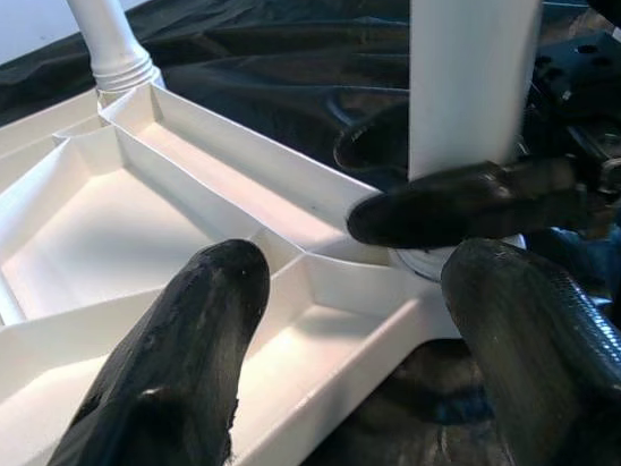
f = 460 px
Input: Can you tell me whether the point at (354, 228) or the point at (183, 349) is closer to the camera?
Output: the point at (183, 349)
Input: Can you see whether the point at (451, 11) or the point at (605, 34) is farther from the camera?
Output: the point at (605, 34)
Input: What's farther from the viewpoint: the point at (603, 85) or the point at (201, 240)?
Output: the point at (201, 240)
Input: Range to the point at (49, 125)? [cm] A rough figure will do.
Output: 33 cm
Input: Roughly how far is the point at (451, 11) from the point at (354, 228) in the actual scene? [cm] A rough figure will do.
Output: 7 cm
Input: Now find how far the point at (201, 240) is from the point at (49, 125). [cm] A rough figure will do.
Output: 18 cm
